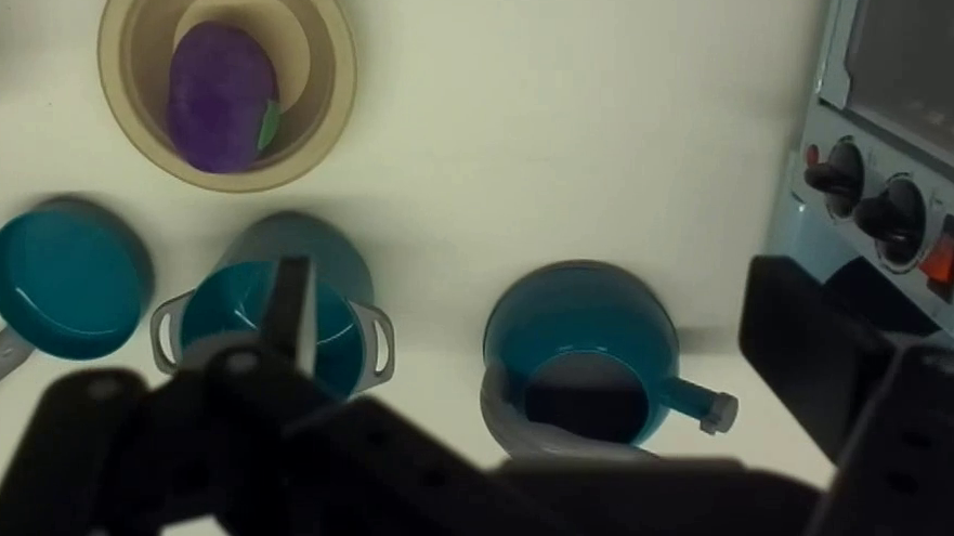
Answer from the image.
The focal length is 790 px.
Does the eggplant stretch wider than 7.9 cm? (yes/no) no
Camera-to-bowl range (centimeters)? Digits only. 47.2
